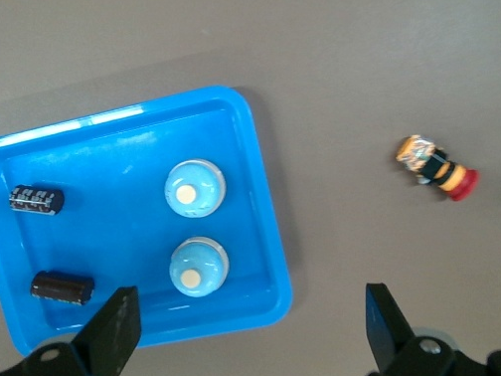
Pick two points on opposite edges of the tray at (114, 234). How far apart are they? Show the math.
Real span ≈ 26.1 cm
Edges: (100, 113), (154, 344)
Apparent span = √((154 − 100)² + (344 − 113)²) = 237 px
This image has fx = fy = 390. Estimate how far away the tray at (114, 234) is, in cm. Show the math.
Depth = focal length × real span ÷ apparent span = 390 × 26.1 ÷ 237 = 42.9 cm
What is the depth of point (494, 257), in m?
0.419
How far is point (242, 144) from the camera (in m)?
0.406
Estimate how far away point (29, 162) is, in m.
0.442
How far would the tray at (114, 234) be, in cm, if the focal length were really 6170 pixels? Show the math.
Depth = focal length × real span ÷ apparent span = 6170 × 26.1 ÷ 237 = 679.5 cm
